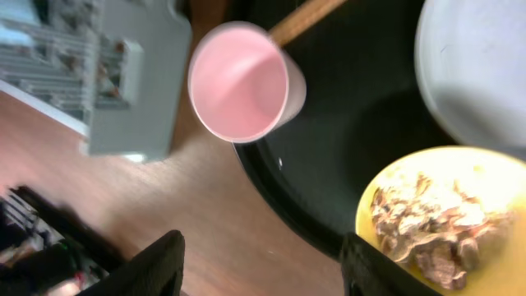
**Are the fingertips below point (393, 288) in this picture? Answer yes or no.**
no

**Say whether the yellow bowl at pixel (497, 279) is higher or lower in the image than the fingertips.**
lower

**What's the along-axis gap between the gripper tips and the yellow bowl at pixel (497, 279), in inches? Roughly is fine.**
roughly 2 in

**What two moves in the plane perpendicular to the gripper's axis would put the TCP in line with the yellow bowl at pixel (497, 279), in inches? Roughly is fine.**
6 in to the right, 3 in down

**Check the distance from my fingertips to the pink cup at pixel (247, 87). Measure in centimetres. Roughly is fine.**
roughly 16 cm

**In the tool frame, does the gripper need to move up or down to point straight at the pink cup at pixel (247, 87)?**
up

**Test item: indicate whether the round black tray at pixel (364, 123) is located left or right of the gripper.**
right

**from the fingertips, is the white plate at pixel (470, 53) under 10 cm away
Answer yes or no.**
no

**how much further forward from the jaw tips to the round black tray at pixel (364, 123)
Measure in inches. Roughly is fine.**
roughly 6 in

